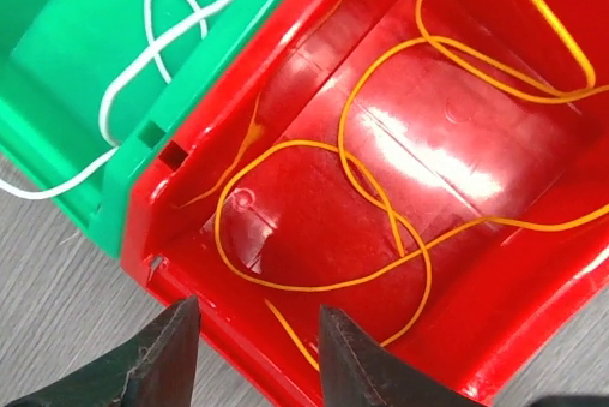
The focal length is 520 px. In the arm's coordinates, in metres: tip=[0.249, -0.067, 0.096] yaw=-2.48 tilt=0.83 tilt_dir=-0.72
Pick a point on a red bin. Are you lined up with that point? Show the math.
Red bin: pixel (470, 153)
Where the gripper would land if it went straight down: (295, 284)
Offset right in the picture ≈ 0.071 m
Offset up in the picture ≈ 0.056 m
Picture right, in the arm's axes = (cos(yaw), sin(yaw)) = (cos(-2.48), sin(-2.48)) = (-0.789, -0.614)
Picture up, in the arm's axes = (-sin(yaw), cos(yaw)) = (0.614, -0.789)
Move = offset right × picture right + offset up × picture up = 0.071 × (-0.789, -0.614) + 0.056 × (0.614, -0.789) = (-0.022, -0.088) m
Target = tip + move = (0.249, -0.067) + (-0.022, -0.088) = (0.227, -0.155) m
Length of the move = √((-0.022)² + (-0.088)²) = 0.091 m
Lined up (within 0.02 m)? 0.091 ≥ 0.02, so no
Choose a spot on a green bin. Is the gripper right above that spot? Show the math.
Green bin: pixel (25, 34)
Where the gripper would land if it went straight down: (295, 284)
Offset right in the picture ≈ -0.122 m
Offset up in the picture ≈ 0.110 m
Picture right, in the arm's axes = (cos(yaw), sin(yaw)) = (cos(-2.48), sin(-2.48)) = (-0.789, -0.614)
Picture up, in the arm's axes = (-sin(yaw), cos(yaw)) = (0.614, -0.789)
Move = offset right × picture right + offset up × picture up = -0.122 × (-0.789, -0.614) + 0.110 × (0.614, -0.789) = (0.164, -0.012) m
Target = tip + move = (0.249, -0.067) + (0.164, -0.012) = (0.413, -0.079) m
Length of the move = √(0.164² + (-0.012)²) = 0.164 m
Lined up (within 0.02 m)? 0.164 ≥ 0.02, so no
